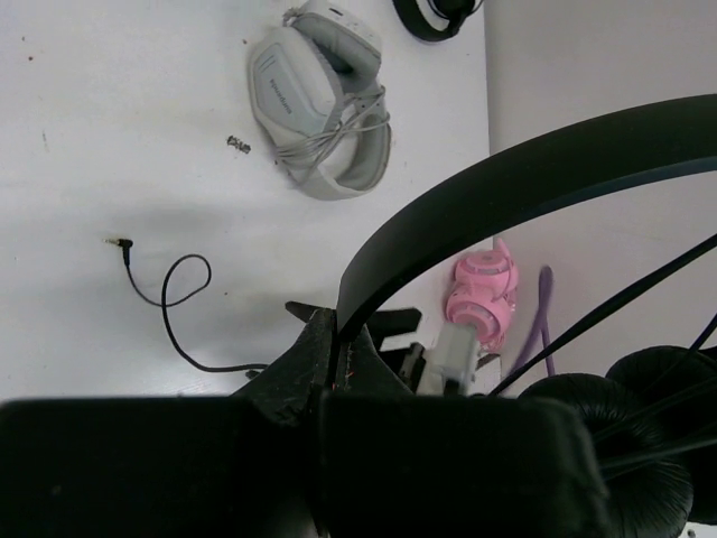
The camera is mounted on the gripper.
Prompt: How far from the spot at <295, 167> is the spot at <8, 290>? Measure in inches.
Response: 10.8 in

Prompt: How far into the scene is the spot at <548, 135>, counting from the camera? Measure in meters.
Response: 0.097 m

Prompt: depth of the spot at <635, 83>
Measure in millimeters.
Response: 682 mm

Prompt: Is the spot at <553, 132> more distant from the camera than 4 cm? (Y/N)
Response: Y

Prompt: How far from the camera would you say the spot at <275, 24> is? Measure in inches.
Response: 19.3 in

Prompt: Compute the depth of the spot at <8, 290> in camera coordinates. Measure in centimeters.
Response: 33.1 cm

